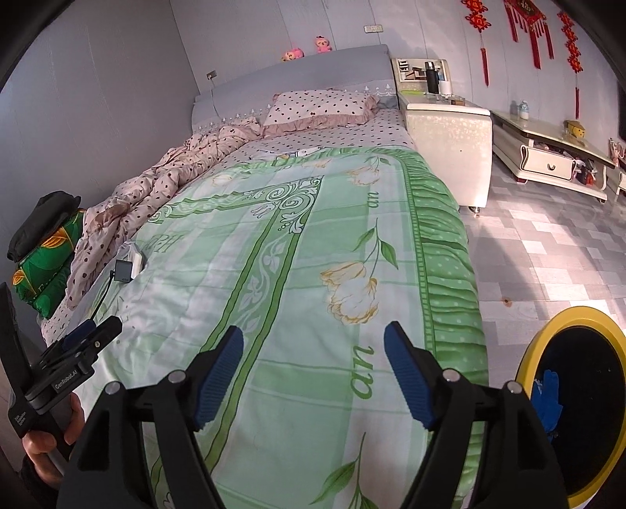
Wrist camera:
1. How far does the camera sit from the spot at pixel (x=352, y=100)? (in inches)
50.6 in
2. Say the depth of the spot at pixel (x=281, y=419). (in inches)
8.6 in
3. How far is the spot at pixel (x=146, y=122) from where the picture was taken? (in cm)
148.1 cm
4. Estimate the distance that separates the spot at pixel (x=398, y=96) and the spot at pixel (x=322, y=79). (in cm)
61.0 cm
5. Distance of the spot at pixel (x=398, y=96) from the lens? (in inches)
53.7 in
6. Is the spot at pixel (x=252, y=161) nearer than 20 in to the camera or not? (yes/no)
No
